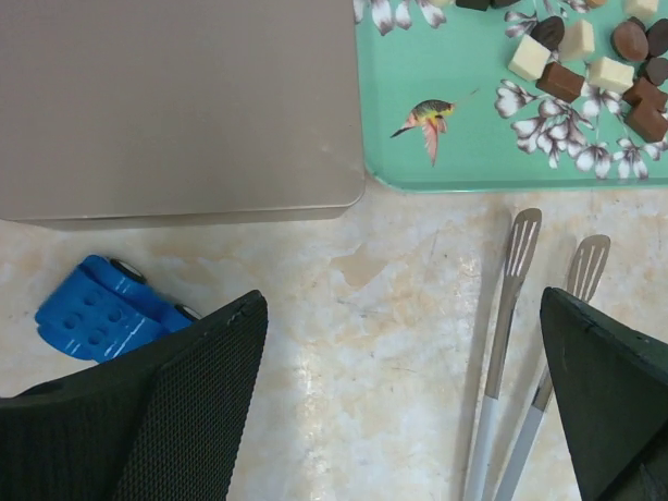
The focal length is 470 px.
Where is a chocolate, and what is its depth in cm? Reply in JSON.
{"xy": [560, 82], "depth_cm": 38.5}
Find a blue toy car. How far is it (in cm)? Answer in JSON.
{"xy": [102, 315], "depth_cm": 27.0}
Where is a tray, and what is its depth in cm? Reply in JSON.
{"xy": [526, 142], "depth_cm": 39.0}
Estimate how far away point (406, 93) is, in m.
0.37
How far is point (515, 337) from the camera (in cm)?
38.1
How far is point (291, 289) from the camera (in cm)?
33.7
